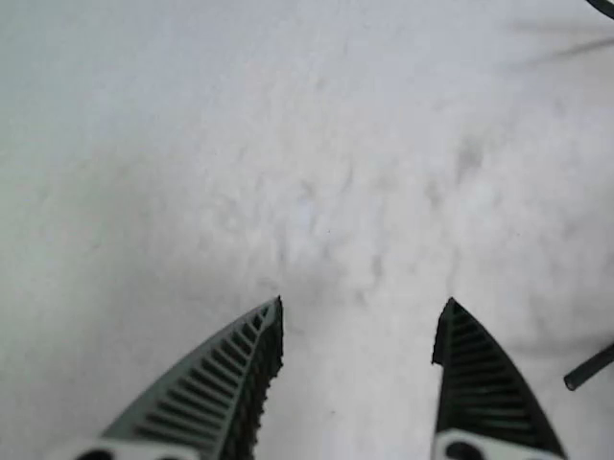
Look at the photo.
Which has the larger depth value, the spot at <519, 255> or the tabletop at pixel <288, 144>?
tabletop at pixel <288, 144>
Tell me how far into the scene the spot at <164, 69> sits, measured from the camera. (in centimeters) Round it. Leave out the unit.
25
What depth would a depth sensor at the camera report for the spot at <156, 184>? (in centimeters) Round it. Leave out the unit.
22
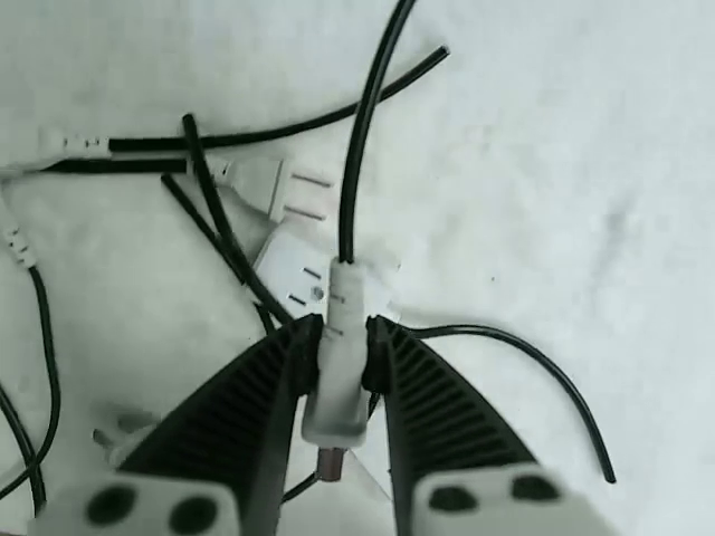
Which has the larger depth value, the white socket at pixel <292, 270> or the white plug at pixel <339, 379>?
white socket
Tell me how far into the scene the spot at <360, 29> sits, measured from the camera. (in centimeters) Round it. Leave out the unit.
17
What depth would a depth sensor at the camera report for the spot at <594, 305>? (in centimeters) Round it. Leave out the unit.
20
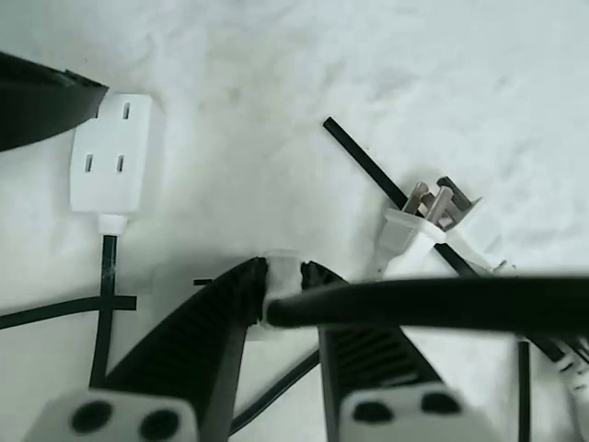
Which has the larger depth value, the white plug at pixel <281, 273> or the white outlet socket at pixel <109, 153>?
white outlet socket
Tell me how far into the scene the spot at <325, 25> sits, measured from the camera. (in centimeters) Round it. Leave out the unit.
19
What depth would a depth sensor at the camera report for the spot at <561, 57>? (in centimeters) Round it. Leave out the unit.
19
